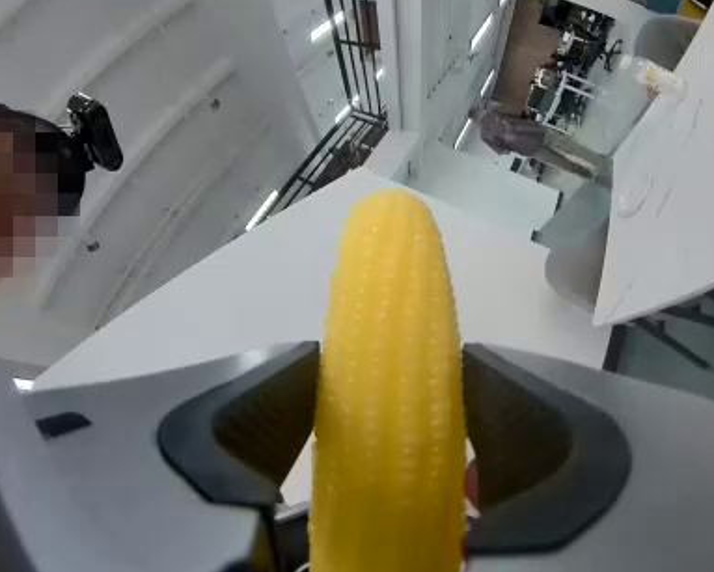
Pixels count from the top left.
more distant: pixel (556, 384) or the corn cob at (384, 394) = The corn cob at (384, 394).
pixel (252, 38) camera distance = 3.40 m.
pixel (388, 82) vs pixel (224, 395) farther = Pixel (388, 82).
